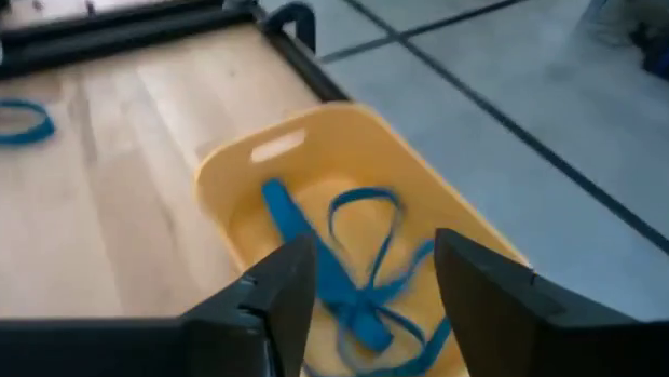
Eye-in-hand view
From where this photo was taken, how far away is the surface at <635, 229>?
a) 235.9 centimetres b) 134.3 centimetres c) 414.4 centimetres
=> b)
Farther one, the yellow basket seen at <350, 201> or the surface at <583, 303>?
a) the surface at <583, 303> b) the yellow basket seen at <350, 201>
=> b)
Of the surface at <176, 353> and the surface at <485, 139>, which lies nearer to the camera?
a) the surface at <176, 353> b) the surface at <485, 139>
=> a)
Let me check the distance from the yellow basket seen at <350, 201> to the surface at <635, 229>.
a) 155.8 centimetres b) 81.7 centimetres c) 42.8 centimetres
=> a)
